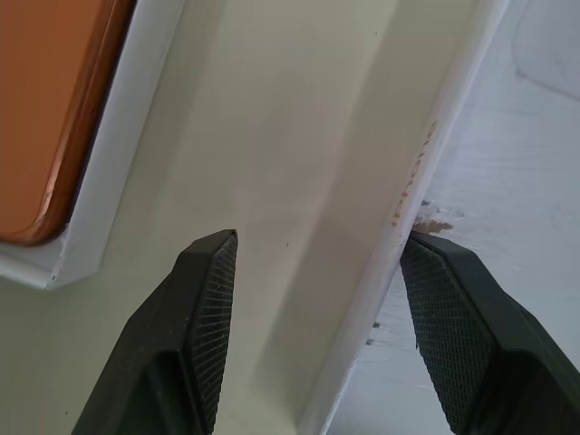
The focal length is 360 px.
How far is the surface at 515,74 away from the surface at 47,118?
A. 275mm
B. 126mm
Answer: B. 126mm
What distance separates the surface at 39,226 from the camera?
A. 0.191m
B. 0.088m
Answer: B. 0.088m
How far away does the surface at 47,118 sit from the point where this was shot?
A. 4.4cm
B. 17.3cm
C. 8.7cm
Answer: C. 8.7cm
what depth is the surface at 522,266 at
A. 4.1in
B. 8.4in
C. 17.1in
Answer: A. 4.1in
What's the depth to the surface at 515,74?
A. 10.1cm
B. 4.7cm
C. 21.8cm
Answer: A. 10.1cm
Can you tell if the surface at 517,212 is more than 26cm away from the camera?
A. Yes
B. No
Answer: B. No
